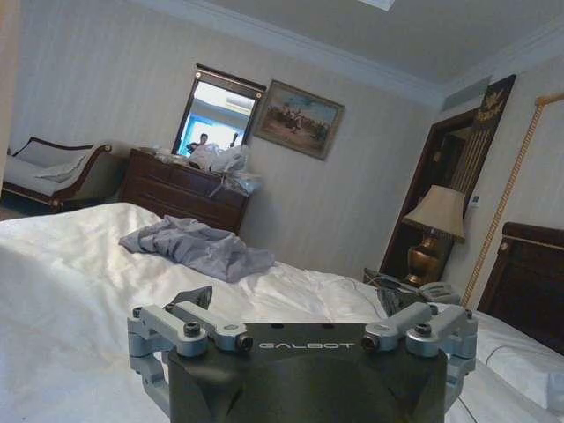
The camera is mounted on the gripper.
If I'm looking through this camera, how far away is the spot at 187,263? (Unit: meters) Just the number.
1.17

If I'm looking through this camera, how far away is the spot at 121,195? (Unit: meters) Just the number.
3.18

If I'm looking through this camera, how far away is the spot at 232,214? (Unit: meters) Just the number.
3.21

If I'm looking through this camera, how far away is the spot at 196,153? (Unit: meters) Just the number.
3.38

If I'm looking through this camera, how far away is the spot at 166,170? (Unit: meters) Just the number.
3.17

